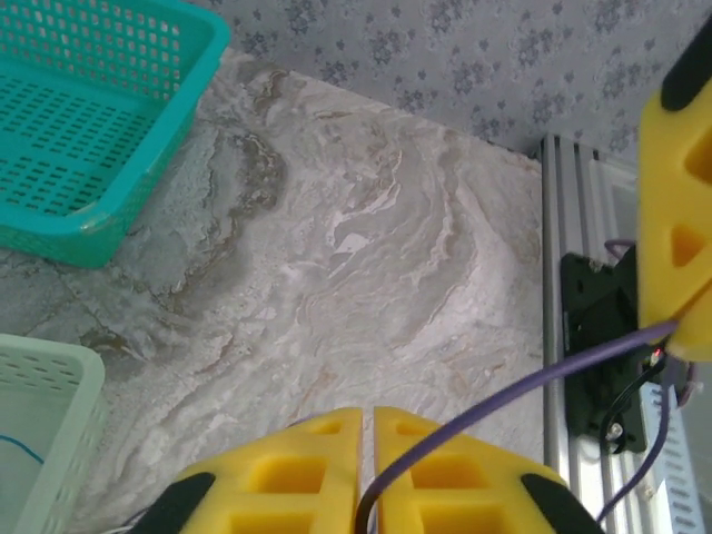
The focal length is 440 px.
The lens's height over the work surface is 33.4 centimetres.
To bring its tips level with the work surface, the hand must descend 24.0 centimetres.
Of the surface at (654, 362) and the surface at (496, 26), the surface at (654, 362) is lower.
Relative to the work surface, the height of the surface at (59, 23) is 5.8 centimetres.
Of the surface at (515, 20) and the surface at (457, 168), the surface at (457, 168) is lower.
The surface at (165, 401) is 0.0 centimetres above the work surface.
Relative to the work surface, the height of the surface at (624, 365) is 2.7 centimetres.
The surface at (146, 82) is 2.9 centimetres above the work surface.
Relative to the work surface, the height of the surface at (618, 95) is 8.0 centimetres.
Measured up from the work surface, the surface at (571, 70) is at 8.7 centimetres.
